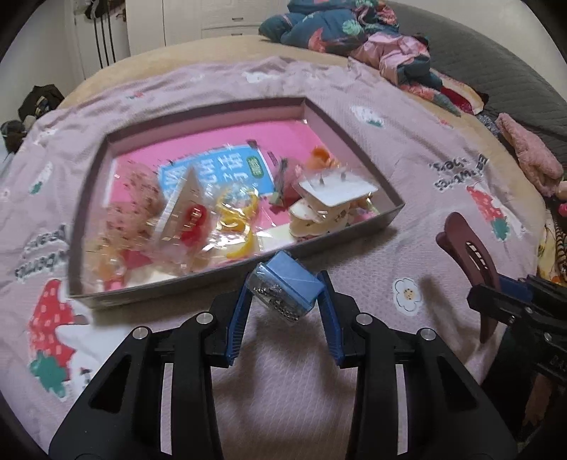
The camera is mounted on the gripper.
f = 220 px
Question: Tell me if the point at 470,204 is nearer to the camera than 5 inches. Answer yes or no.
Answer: No.

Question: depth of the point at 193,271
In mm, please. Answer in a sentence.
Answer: In camera coordinates, the point at 193,271 has a depth of 152 millimeters.

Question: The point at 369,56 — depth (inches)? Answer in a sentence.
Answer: Measured from the camera, the point at 369,56 is 28.3 inches away.

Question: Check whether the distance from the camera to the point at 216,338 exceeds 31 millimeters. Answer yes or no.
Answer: Yes.

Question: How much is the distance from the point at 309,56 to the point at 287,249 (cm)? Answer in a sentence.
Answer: Going straight from the point at 309,56 to the point at 287,249 covers 91.0 centimeters.

